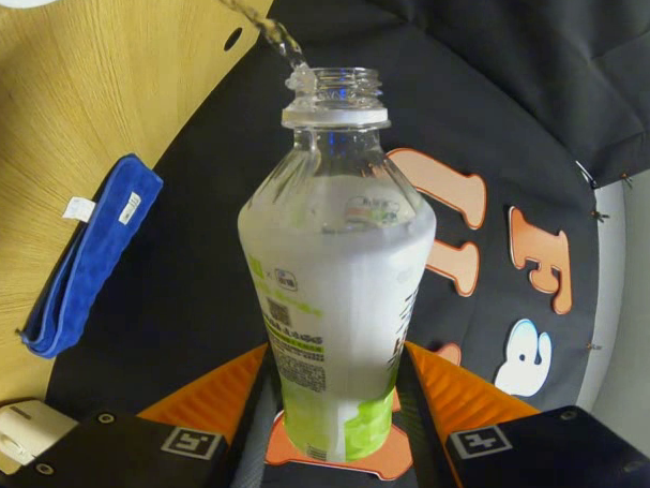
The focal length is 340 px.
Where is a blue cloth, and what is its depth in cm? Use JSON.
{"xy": [66, 291], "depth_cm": 32.0}
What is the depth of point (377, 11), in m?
0.661
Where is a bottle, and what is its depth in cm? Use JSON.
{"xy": [337, 219], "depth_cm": 7.9}
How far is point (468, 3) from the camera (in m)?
0.649
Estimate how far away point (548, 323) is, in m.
0.711
